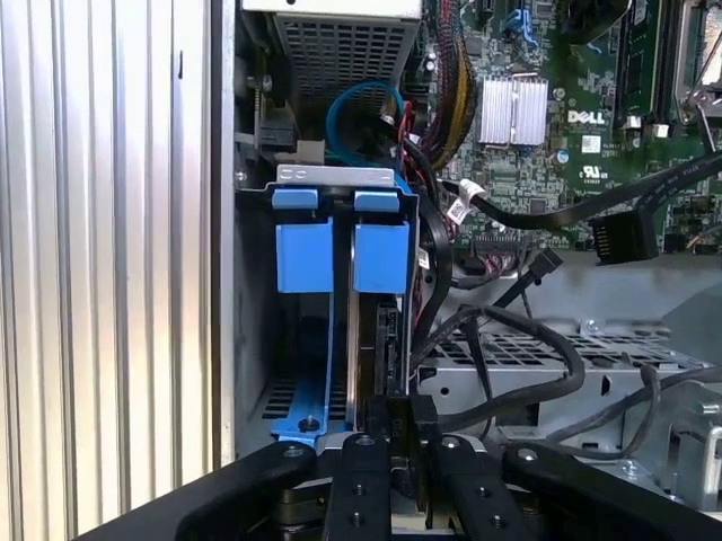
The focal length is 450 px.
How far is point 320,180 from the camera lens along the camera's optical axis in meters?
0.166

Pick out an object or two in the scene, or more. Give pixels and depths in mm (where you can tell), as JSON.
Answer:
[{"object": "black wire connector", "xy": [401, 416]}, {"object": "loose black connector", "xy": [615, 237]}, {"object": "disk", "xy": [380, 321], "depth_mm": 179}]

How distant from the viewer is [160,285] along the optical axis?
1.054ft

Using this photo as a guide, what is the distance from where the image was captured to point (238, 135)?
0.530 ft

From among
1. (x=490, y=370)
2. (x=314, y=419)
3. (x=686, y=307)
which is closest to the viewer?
(x=314, y=419)

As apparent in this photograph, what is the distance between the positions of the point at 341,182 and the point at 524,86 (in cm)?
19.2

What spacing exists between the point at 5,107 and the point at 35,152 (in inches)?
1.37

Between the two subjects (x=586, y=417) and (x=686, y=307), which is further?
(x=686, y=307)

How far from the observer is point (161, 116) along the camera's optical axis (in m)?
0.311

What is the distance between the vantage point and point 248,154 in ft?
0.579

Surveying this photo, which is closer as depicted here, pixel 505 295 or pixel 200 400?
pixel 505 295

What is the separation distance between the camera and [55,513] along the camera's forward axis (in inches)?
12.98

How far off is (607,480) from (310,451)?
0.069m

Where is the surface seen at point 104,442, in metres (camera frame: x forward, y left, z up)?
(0.328, 0.191, -0.124)

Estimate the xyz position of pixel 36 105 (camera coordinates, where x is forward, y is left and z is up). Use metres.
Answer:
(0.303, 0.224, 0.117)

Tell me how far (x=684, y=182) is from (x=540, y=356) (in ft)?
0.426

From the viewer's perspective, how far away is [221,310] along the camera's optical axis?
15.7 centimetres

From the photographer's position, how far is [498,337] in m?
0.298
